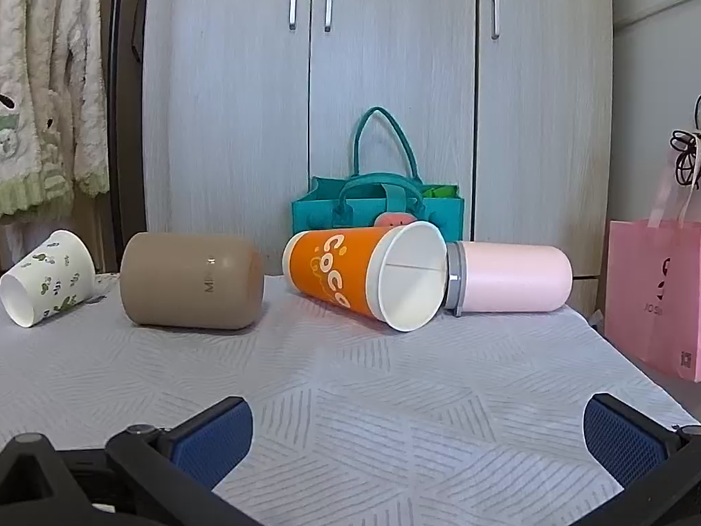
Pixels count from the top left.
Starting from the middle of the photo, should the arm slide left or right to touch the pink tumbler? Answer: right
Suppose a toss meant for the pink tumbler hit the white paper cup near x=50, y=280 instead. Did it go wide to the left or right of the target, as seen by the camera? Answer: left
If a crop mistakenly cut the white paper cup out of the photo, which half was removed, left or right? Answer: left
